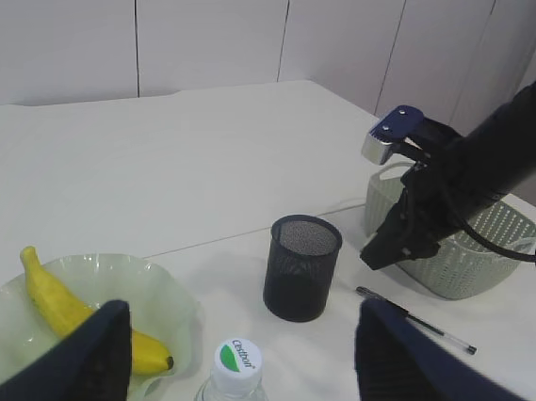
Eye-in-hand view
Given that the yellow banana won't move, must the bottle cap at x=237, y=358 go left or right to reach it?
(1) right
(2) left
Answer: 2
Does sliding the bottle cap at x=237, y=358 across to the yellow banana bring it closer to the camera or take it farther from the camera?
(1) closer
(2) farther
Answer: 2
